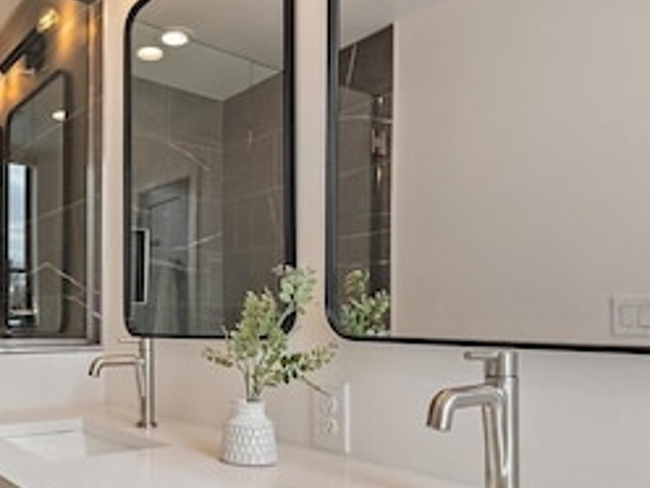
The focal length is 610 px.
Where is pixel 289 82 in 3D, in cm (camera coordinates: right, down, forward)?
(-9, -32, 133)

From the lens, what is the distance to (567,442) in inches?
36.1

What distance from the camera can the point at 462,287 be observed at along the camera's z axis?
1.03 m

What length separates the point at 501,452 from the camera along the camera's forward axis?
84cm

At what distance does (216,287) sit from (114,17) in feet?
3.25

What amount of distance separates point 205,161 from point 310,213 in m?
0.39

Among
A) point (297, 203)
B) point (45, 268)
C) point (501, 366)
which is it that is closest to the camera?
point (501, 366)

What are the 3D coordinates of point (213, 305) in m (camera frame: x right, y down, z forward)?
(-0.28, 0.15, 1.47)

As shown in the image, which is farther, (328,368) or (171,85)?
(171,85)

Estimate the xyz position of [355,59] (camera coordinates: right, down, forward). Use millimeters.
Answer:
(30, -324, 1219)

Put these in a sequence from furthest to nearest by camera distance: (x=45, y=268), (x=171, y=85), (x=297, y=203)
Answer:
1. (x=45, y=268)
2. (x=171, y=85)
3. (x=297, y=203)

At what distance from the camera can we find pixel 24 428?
1285mm

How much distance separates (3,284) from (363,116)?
1475mm

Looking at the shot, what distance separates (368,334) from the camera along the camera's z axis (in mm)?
1123

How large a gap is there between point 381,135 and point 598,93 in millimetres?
327

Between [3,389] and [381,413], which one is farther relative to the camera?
[3,389]

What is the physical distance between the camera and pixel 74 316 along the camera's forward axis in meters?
1.89

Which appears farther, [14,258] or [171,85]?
[14,258]

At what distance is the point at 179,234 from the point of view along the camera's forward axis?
1.59 m

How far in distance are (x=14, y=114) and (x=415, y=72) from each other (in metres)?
1.63

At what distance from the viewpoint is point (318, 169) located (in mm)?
1271

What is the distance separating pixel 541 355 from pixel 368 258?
326 mm

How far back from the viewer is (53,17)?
2090 millimetres
